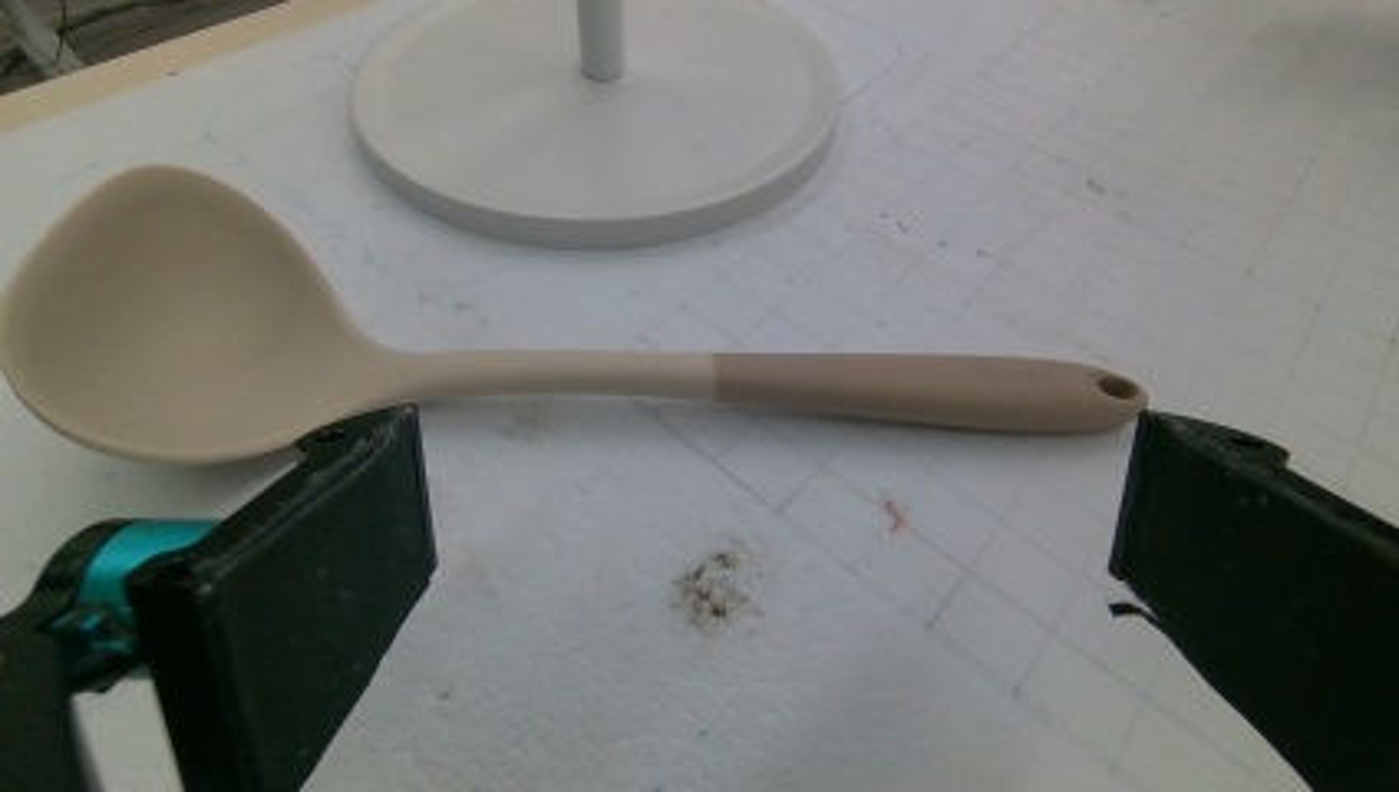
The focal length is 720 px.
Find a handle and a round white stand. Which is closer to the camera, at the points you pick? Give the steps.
Handle: at (998, 394), depth ~ 21.0 cm
Round white stand: at (645, 156), depth ~ 28.1 cm
Compare the depths: 21.0 < 28.1
Answer: handle
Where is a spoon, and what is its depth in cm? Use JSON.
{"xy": [186, 354], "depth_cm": 20.3}
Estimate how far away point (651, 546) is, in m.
0.193
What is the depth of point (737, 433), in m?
0.216
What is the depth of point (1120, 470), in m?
0.213
